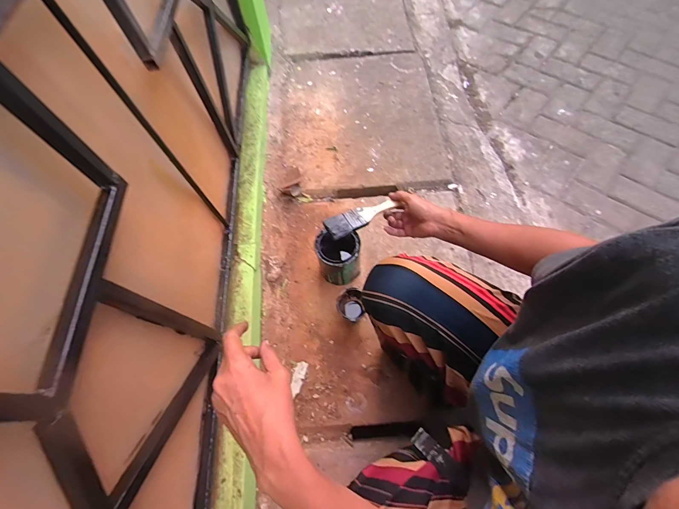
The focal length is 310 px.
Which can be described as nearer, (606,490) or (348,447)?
(606,490)

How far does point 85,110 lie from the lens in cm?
35.7

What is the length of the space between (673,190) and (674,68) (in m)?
0.549

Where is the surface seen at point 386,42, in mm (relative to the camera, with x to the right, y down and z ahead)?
(163, -728, 1078)

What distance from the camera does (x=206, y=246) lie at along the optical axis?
586 millimetres

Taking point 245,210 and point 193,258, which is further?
point 245,210

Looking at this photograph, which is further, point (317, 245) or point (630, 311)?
point (317, 245)

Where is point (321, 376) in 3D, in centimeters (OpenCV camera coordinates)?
(-3.9, 26.5, 68.0)

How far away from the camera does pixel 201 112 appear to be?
61.3 centimetres

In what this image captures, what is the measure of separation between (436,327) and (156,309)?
0.361 m

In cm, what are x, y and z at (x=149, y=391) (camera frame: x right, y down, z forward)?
(-24.8, 17.9, 41.1)

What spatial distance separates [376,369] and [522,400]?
460 millimetres

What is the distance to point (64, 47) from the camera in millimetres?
326

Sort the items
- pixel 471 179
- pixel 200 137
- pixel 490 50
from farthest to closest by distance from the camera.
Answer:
pixel 490 50
pixel 471 179
pixel 200 137

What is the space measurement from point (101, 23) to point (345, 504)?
23.50 inches

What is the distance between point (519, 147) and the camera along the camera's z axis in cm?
101.0

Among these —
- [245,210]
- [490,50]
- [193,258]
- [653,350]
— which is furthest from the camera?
[490,50]

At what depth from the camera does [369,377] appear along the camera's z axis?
67.5cm

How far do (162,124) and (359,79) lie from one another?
28.29 inches

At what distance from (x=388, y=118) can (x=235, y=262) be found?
24.70 inches

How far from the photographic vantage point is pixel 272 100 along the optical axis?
0.982 m

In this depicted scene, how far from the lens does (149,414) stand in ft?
1.298

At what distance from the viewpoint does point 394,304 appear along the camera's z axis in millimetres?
412
